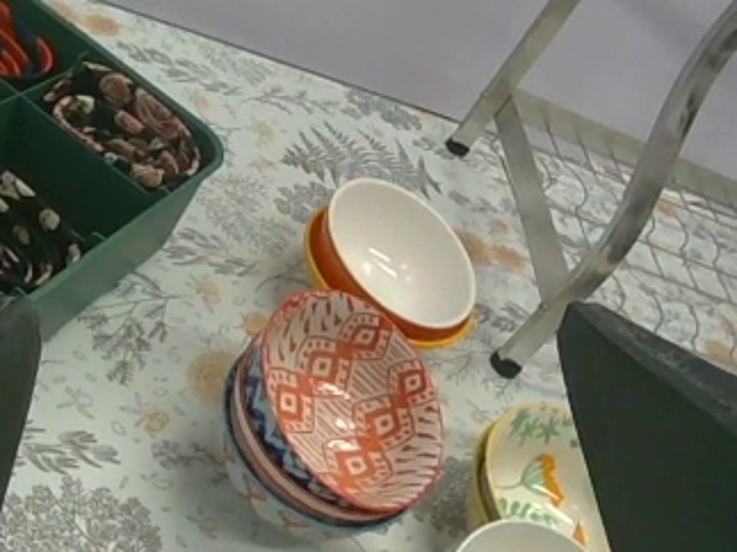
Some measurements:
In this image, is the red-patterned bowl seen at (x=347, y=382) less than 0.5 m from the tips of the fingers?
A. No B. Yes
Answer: B.
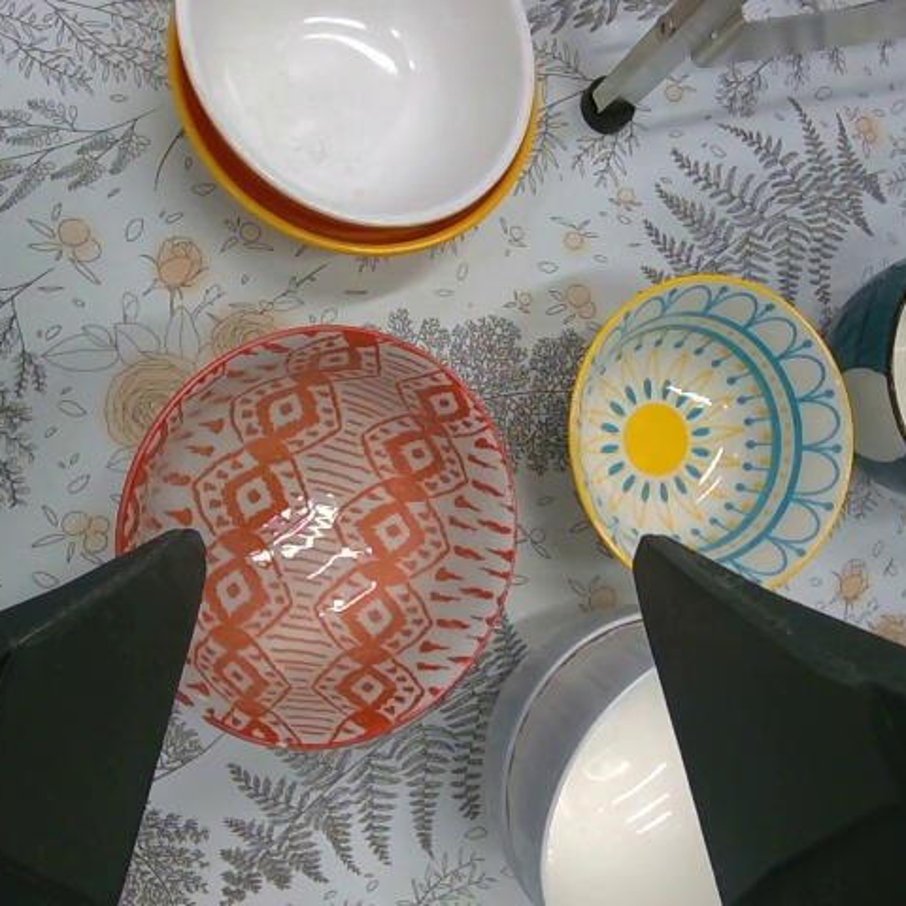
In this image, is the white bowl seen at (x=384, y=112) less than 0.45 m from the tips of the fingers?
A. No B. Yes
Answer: B.
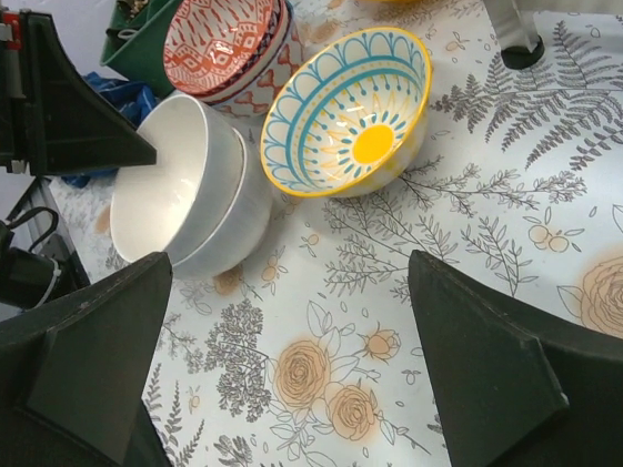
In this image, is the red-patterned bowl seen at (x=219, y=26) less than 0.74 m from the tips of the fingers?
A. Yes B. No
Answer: A.
